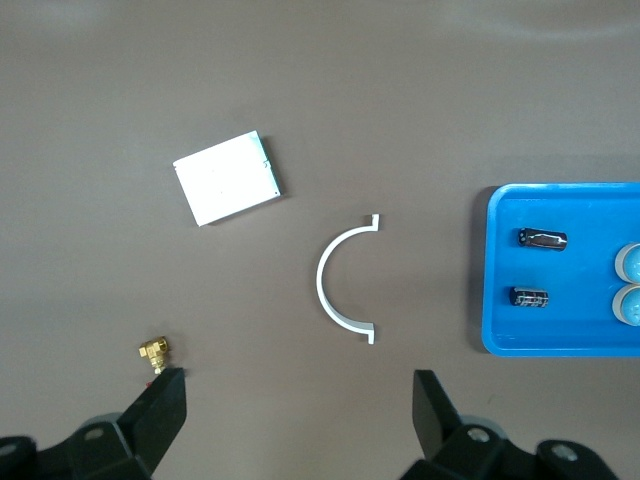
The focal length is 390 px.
depth from camera for the surface at (x=596, y=125)
A) 57.8 cm
B) 110.2 cm
Answer: A)
What is the depth value of the surface at (x=96, y=433)?
A) 4.9 cm
B) 10.5 cm
Answer: B)
Distance from camera to the surface at (x=102, y=293): does it exceed 29 cm?
A) Yes
B) No
Answer: A)
